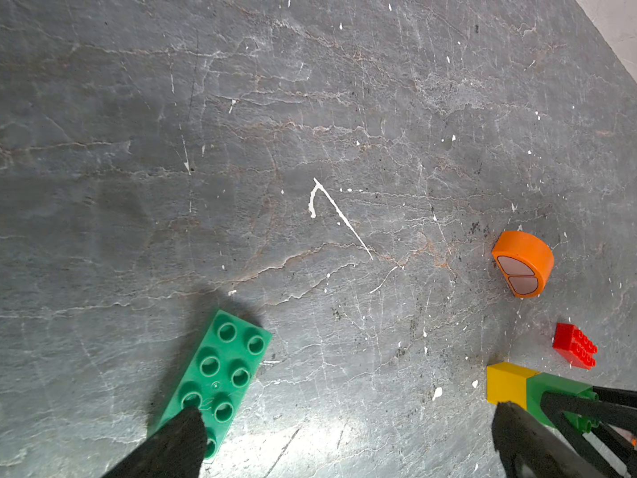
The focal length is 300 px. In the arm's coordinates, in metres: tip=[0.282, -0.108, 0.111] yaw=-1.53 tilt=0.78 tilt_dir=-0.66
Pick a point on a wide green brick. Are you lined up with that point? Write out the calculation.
Wide green brick: pixel (218, 379)
Where the gripper would land if lowered straight down: (262, 362)
Gap right in the image ≈ -0.027 m
Gap up in the image ≈ -0.002 m
Image right, in the arm's axes = (cos(yaw), sin(yaw)) = (cos(-1.53), sin(-1.53)) = (0.041, -0.999)
Image up, in the arm's axes = (-sin(yaw), cos(yaw)) = (0.999, 0.041)
Move = gap right × image right + gap up × image up = -0.027 × (0.041, -0.999) + (-0.002) × (0.999, 0.041) = (-0.003, 0.027) m
Target = tip + move = (0.282, -0.108) + (-0.003, 0.027) = (0.279, -0.081) m
Length of the move = √((-0.003)² + 0.027²) = 0.027 m
Lined up (within 0.02 m)? 0.027 ≥ 0.02, so no
